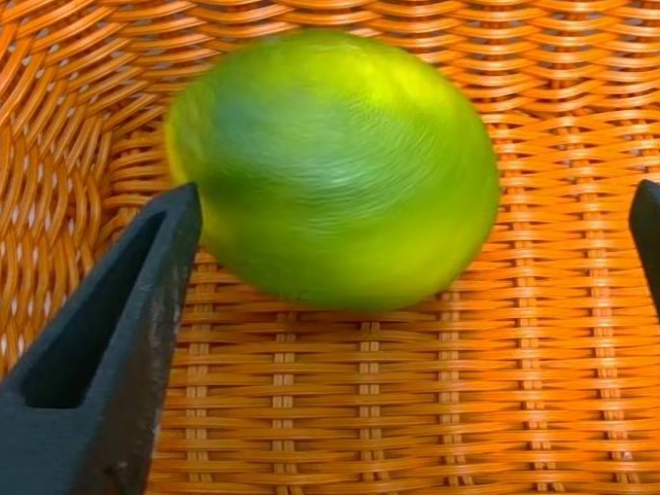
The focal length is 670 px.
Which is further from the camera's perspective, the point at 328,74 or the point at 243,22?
the point at 243,22

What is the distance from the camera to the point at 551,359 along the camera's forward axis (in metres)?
0.191

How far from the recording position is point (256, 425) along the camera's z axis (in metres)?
0.188

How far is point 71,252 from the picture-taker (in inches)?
7.58

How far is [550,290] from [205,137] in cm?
11.2

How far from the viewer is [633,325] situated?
0.193 m

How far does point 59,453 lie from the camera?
6.8cm

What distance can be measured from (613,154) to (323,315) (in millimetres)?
106

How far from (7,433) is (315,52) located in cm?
10.3

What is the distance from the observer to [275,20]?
0.187 metres

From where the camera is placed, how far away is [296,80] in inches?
5.67

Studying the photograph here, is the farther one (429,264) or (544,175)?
(544,175)

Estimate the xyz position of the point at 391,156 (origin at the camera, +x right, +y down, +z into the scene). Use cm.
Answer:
(1.3, -2.0, 14.4)

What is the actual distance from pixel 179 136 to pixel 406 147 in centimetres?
4.9

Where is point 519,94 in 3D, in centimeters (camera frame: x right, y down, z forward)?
(6.0, -4.8, 20.7)

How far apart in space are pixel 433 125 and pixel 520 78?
70mm

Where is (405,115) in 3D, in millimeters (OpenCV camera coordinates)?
(17, -29, 146)

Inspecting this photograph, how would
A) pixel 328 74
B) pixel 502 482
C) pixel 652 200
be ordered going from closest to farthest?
pixel 652 200 < pixel 328 74 < pixel 502 482

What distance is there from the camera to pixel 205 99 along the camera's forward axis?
144mm

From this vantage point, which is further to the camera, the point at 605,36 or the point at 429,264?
the point at 605,36

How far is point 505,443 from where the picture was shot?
18.5 centimetres

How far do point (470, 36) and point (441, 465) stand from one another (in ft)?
0.400

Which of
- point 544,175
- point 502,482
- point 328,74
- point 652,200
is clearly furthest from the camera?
point 544,175
